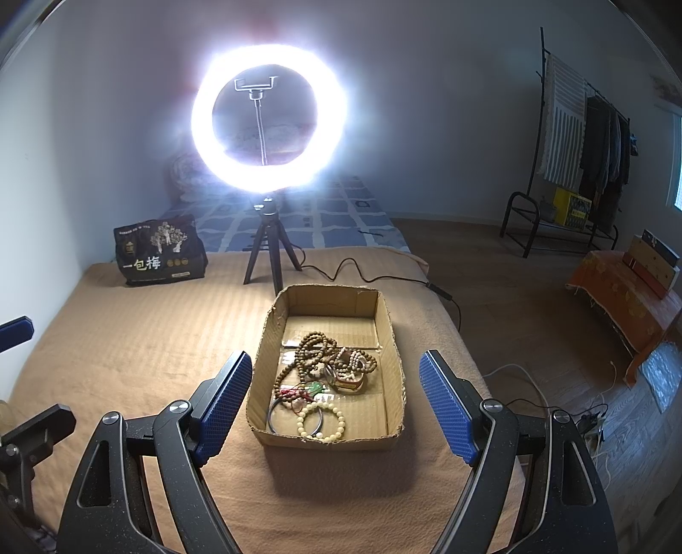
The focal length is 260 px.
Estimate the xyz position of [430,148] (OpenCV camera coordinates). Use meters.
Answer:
(0.650, -0.926, 1.552)

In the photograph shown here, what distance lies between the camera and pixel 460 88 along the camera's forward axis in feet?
4.196

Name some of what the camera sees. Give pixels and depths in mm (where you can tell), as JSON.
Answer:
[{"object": "cardboard box", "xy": [385, 341], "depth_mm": 373}, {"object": "ring light", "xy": [269, 119]}]

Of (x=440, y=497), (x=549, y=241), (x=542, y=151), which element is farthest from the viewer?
(x=549, y=241)

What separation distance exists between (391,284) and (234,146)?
42.2 centimetres

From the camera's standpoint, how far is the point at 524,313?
97.1cm

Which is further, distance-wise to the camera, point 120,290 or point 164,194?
point 164,194

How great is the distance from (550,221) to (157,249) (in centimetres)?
219.5

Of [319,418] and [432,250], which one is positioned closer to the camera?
[319,418]

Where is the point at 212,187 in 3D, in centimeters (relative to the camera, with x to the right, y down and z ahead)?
(-58.1, -45.3, 108.4)

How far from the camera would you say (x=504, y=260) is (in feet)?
4.508

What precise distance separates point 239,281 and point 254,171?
25.3 centimetres

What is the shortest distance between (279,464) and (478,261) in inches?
57.04

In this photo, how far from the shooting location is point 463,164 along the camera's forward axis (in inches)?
63.18

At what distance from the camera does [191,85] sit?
40.01 inches

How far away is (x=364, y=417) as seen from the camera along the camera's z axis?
303 mm

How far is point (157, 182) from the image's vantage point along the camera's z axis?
3.061ft

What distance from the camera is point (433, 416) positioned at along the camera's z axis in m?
0.306
